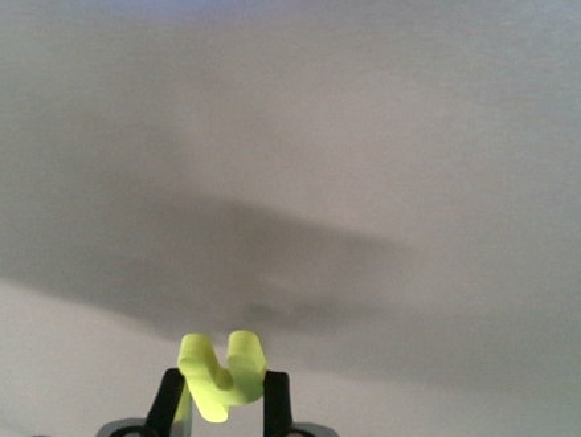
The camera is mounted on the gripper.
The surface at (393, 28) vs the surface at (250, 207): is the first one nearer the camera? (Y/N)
Y

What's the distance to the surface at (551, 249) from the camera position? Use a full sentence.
The image puts the surface at (551, 249) at a depth of 0.134 meters.

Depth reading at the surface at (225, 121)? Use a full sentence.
Measured from the camera, the surface at (225, 121) is 0.120 meters away.

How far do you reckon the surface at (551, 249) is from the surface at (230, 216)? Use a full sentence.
The surface at (230, 216) lies at a distance from the surface at (551, 249) of about 0.083 meters.

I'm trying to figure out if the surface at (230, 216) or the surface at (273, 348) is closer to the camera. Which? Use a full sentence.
Weighing the surface at (230, 216) against the surface at (273, 348) for camera distance, the nearer is the surface at (230, 216).

